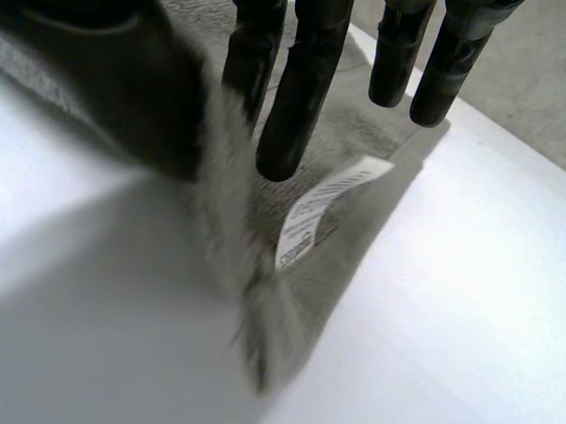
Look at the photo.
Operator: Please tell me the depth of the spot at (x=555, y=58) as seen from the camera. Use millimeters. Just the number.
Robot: 546
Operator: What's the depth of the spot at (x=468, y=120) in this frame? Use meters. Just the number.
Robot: 0.526
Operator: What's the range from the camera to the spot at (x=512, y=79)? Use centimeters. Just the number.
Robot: 57.5
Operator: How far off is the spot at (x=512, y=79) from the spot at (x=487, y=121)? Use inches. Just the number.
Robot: 2.5
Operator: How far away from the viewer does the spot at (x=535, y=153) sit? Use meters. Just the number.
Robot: 0.577
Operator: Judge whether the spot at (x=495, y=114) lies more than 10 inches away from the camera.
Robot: yes
